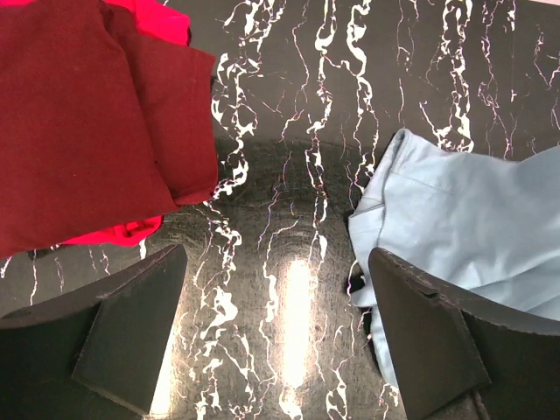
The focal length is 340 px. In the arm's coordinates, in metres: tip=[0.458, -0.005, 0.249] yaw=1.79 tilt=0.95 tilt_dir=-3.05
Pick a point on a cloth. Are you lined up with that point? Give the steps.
Cloth: pixel (80, 159)
Spot straight below the gripper: (242, 244)
Gap right in the picture ~ -0.137 m
Gap up in the picture ~ 0.069 m
Picture right, in the arm's axes = (cos(yaw), sin(yaw)) = (cos(1.79), sin(1.79)) = (-0.217, 0.976)
Picture up, in the arm's axes = (-sin(yaw), cos(yaw)) = (-0.976, -0.217)
Move = gap right * picture right + gap up * picture up = -0.137 * (-0.217, 0.976) + 0.069 * (-0.976, -0.217) = (-0.038, -0.149) m
New position = tip + move = (0.458, -0.005) + (-0.038, -0.149) = (0.420, -0.154) m
Distance to move = sqrt((-0.038)**2 + (-0.149)**2) = 0.154 m
Lined up (within 0.02 m)? 0.154 >= 0.02, so no
